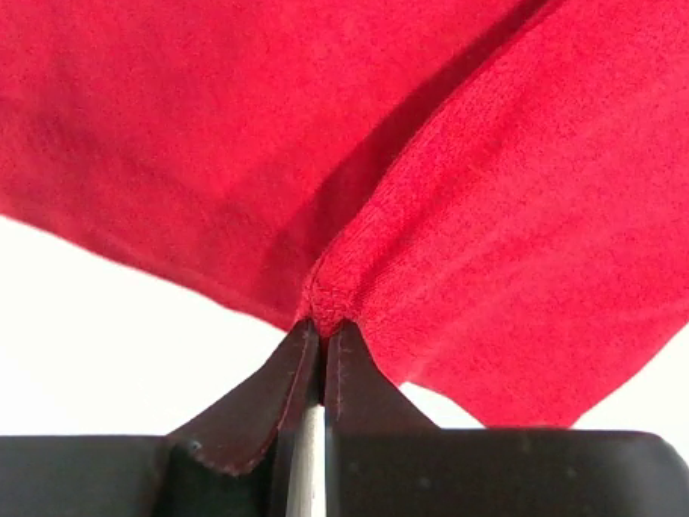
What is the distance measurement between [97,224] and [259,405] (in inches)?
3.78

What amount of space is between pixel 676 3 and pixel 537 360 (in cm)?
11.6

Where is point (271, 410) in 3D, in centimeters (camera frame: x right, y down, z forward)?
(-1.1, 2.2, 8.7)

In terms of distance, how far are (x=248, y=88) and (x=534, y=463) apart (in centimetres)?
13.4

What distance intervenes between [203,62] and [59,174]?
4.8 centimetres

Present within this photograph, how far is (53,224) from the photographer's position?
16.0cm

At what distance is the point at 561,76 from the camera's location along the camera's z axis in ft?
0.47

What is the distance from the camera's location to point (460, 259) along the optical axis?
16.7 centimetres

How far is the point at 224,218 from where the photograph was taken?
0.546 ft

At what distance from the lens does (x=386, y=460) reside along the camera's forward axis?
0.03 metres

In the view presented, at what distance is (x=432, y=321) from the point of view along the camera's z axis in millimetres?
181

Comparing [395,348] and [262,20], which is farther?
[395,348]

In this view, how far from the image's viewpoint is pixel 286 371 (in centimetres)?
10.5

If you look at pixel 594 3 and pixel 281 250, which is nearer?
pixel 594 3

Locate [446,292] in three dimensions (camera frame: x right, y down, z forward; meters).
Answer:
(0.030, 0.010, 0.175)

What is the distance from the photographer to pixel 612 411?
23.6 cm

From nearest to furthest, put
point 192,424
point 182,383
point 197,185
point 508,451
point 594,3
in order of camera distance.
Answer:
point 508,451, point 192,424, point 594,3, point 197,185, point 182,383

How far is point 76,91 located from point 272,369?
0.293ft

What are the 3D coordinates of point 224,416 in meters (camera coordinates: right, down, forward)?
(-0.017, 0.023, 0.085)

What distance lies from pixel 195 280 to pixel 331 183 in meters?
0.05

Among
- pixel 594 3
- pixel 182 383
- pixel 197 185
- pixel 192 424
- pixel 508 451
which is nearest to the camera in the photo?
pixel 508 451

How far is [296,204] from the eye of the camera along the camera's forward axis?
0.17 meters
